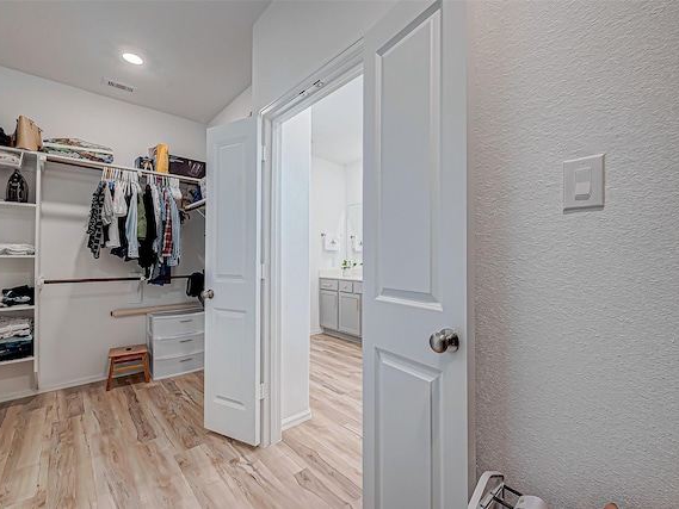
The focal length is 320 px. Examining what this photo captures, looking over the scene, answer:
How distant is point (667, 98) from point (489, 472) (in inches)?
36.2

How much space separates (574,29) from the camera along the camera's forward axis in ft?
2.45

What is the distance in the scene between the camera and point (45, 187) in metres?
2.79

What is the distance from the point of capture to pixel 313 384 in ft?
9.23

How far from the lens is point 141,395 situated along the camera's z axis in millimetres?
2636

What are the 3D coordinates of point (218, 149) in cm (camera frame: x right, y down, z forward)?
(-78, -68, 207)

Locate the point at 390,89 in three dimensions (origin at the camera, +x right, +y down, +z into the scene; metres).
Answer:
(0.17, -0.54, 1.04)

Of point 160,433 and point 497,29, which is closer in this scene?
point 497,29

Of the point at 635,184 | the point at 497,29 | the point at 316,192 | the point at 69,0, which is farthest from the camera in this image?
the point at 316,192

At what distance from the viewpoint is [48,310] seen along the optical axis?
279 cm

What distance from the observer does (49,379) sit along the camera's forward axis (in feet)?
9.07

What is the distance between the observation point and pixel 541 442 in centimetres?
80

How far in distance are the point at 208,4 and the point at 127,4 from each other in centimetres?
49

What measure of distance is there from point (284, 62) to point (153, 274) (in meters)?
2.19

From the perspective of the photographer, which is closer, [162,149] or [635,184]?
[635,184]

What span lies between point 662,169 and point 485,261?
0.41 m

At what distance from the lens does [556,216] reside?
2.52 feet

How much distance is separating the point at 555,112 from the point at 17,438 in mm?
3210

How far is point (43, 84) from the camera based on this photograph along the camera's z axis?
2.78m

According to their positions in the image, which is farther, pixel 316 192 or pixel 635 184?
pixel 316 192

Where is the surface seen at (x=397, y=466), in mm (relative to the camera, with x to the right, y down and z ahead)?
(189, 681, 1006)

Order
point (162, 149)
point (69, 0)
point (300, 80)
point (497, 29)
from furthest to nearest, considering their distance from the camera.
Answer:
1. point (162, 149)
2. point (69, 0)
3. point (300, 80)
4. point (497, 29)

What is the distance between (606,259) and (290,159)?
185 centimetres
